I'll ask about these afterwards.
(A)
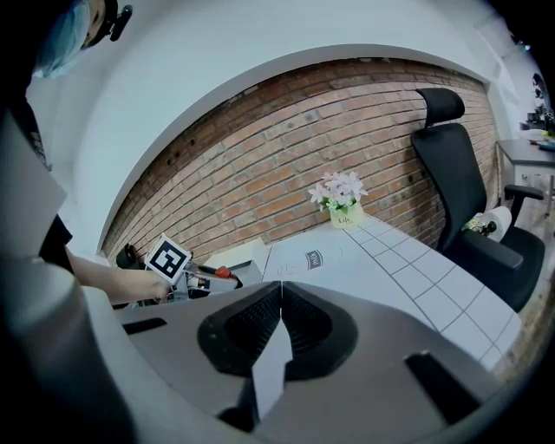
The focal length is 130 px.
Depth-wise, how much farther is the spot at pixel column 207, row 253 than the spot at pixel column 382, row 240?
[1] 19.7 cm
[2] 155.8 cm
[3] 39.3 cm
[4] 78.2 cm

[3] 39.3 cm

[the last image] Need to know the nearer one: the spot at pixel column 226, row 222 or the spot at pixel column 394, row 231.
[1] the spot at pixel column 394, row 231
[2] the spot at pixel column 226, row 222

[1] the spot at pixel column 394, row 231

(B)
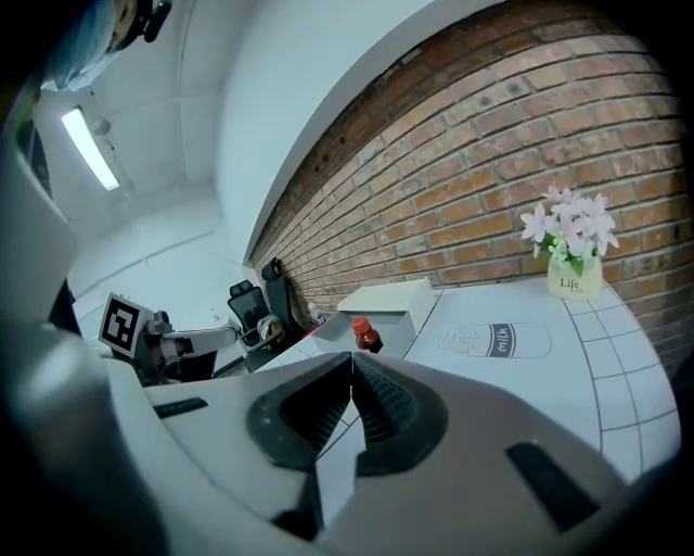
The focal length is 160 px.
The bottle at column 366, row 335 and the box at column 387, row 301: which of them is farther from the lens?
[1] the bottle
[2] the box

[2] the box

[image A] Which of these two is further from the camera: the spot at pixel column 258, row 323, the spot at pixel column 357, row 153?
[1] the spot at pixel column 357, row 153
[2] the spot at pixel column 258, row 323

[1] the spot at pixel column 357, row 153

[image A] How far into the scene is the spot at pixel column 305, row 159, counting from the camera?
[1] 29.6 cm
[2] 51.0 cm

[2] 51.0 cm

